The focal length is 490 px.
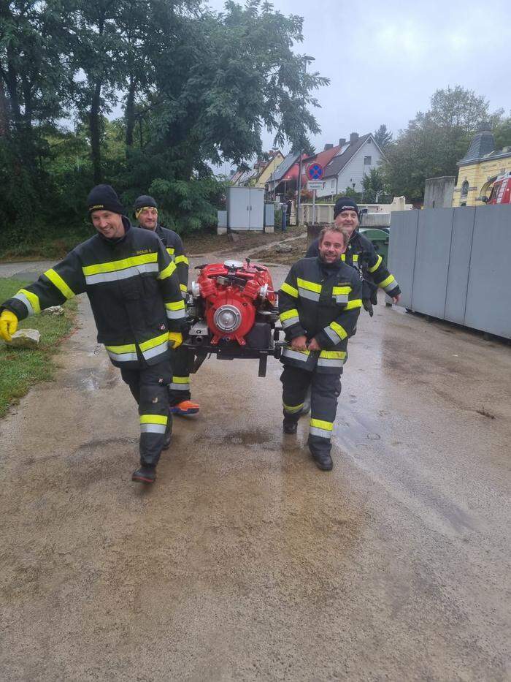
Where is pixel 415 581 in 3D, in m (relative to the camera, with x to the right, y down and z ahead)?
(0.78, 1.17, 2.40)

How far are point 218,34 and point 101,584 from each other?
2020 centimetres

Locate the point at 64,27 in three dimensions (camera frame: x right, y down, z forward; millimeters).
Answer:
(-6466, -10607, 16688)

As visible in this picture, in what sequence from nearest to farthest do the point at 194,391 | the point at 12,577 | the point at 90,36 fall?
the point at 12,577
the point at 194,391
the point at 90,36

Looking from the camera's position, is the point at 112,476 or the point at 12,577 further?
the point at 112,476

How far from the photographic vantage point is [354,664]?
1949 millimetres

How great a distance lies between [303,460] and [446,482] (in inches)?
38.8

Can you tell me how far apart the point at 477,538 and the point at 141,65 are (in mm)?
20275

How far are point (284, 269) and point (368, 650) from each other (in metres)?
13.0

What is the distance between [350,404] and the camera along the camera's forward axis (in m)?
4.77

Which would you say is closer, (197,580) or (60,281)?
(197,580)

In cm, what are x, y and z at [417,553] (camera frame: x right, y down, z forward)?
(86, 112, 260)

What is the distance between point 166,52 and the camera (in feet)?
60.5

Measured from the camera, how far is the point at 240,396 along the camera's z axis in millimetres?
4922

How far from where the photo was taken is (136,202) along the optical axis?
4.46 meters

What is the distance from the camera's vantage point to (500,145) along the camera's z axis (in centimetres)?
3753

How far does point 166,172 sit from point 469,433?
17.6 meters

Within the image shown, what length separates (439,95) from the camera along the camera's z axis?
43.2 m

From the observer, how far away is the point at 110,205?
293 cm

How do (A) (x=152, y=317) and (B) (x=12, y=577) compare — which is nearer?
(B) (x=12, y=577)

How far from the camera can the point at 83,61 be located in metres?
17.1

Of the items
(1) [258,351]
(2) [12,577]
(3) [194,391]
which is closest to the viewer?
(2) [12,577]

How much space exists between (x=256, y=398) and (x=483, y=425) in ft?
6.79
